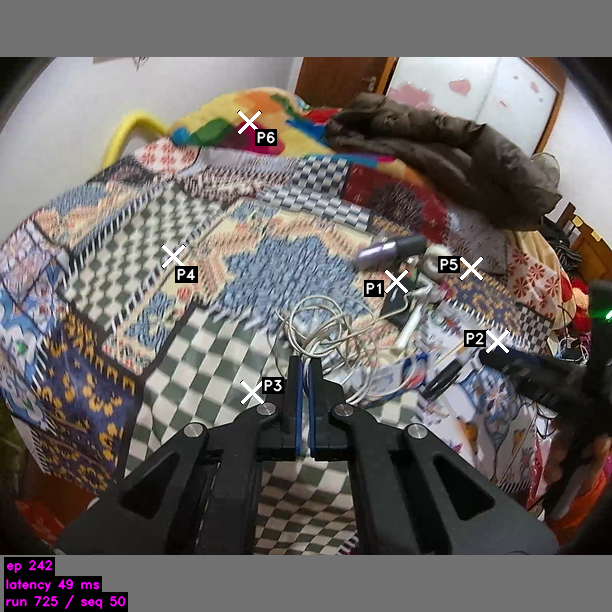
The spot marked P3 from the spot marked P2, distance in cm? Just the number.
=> 27.6
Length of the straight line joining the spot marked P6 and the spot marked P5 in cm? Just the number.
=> 55.8
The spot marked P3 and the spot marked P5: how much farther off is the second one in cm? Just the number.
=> 15.6
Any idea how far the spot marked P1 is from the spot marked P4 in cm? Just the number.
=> 21.8
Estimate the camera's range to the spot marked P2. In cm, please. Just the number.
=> 21.3
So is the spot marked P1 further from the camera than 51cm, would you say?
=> No
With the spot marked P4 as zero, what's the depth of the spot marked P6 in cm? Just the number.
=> 23.1
